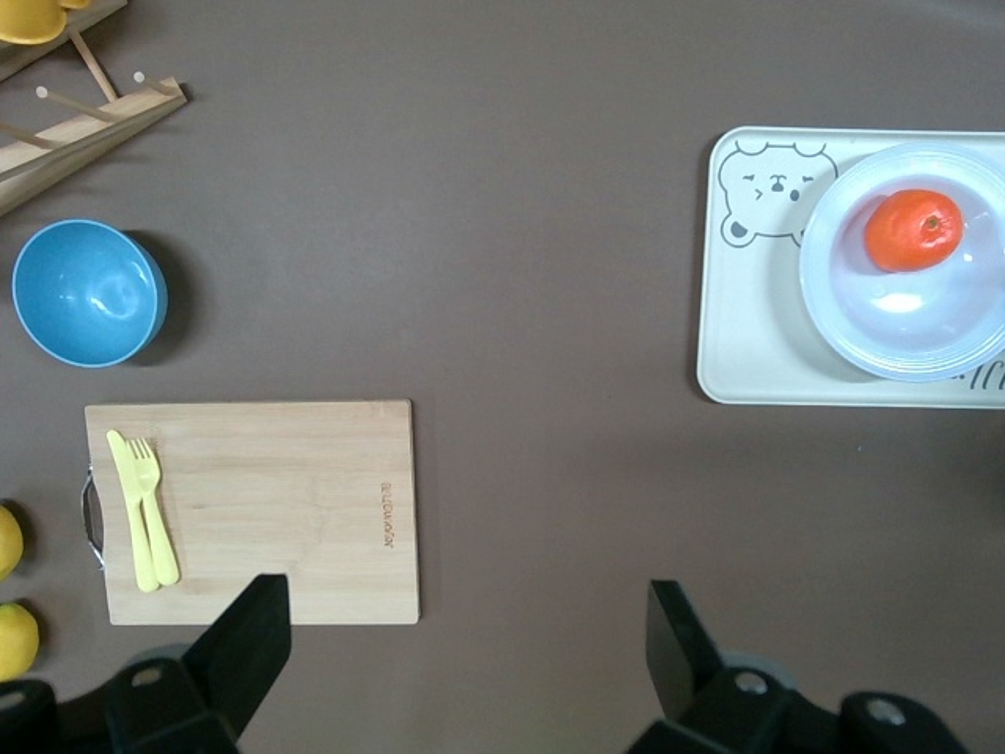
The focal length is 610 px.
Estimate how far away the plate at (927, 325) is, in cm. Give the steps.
Real span ≈ 22.5 cm
Edge pixels: (902, 146), (902, 379)
Span in the image = 379 - 146 = 233 px
Depth = focal length * real span / span in the image = 610 * 22.5 / 233 = 58.9 cm
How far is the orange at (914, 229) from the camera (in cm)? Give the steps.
Real span ≈ 7.2 cm
Edge pixels: (914, 190), (914, 270)
Span in the image = 270 - 190 = 80 px
Depth = focal length * real span / span in the image = 610 * 7.2 / 80 = 54.9 cm
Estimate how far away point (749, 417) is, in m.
0.619
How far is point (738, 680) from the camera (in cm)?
10.6
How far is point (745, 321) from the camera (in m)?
0.604
